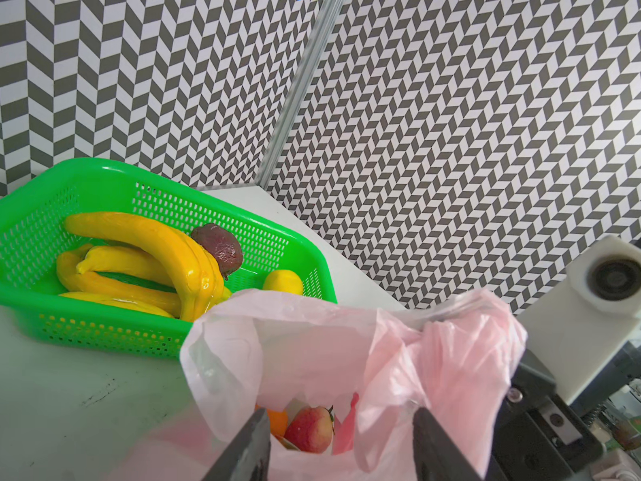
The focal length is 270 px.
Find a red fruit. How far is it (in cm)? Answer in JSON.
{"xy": [219, 242], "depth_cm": 41.6}
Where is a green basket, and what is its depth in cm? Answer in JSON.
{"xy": [68, 193], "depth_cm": 32.6}
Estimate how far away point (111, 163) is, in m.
0.374
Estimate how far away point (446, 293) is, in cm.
78.1
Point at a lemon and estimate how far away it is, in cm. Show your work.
Position in the image: (284, 281)
Opposite edges: (266, 278), (302, 283)
Size in pixels = √((302 − 266)² + (283 − 278)²) = 36 px
Real size ≈ 6.3 cm
Depth = focal length × real size ÷ size in pixels = 270 × 6.3 ÷ 36 = 47.2 cm
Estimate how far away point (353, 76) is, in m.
0.701
